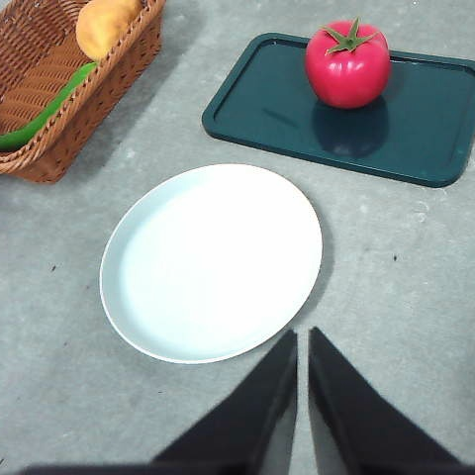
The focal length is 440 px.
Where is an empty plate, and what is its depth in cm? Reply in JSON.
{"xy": [212, 259], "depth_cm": 38.1}
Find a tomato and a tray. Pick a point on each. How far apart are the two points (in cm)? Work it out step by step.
Tomato: pixel (347, 64), depth ≈ 39.8 cm
Tray: pixel (422, 130), depth ≈ 42.3 cm
Offset in the image plane ≈ 9.0 cm
Depth offset = 42.3 − 39.8 = 2.5 cm
Distance = √(offset in the image plane² + depth offset²) = √(9.0² + 2.5²) = 9.3 cm
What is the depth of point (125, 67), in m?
0.490
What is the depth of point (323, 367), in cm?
9.7
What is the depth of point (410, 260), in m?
0.360
